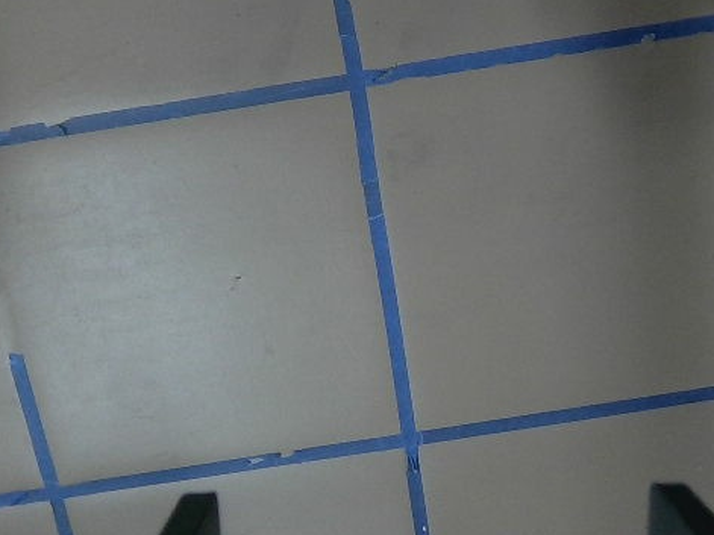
Quick check: how far is pixel (111, 294) from pixel (222, 246) in centimetres? Round it. Spell it out. eight centimetres
Pixel (196, 25) is how far from the camera in centimetres? Round it. Spell it out. forty-one centimetres
Give me the range from the camera to pixel (222, 246). Use centimetres. Round it. Spell it out. forty-five centimetres
